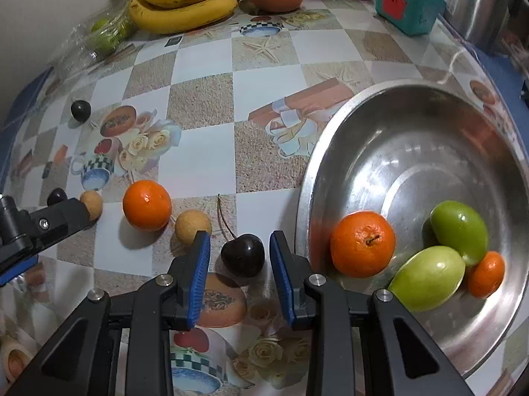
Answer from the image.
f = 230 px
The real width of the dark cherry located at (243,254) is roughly 2.6 centimetres.
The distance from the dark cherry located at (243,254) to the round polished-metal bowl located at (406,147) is 15.0 centimetres.
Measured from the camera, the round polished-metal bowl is 14.5 centimetres away.
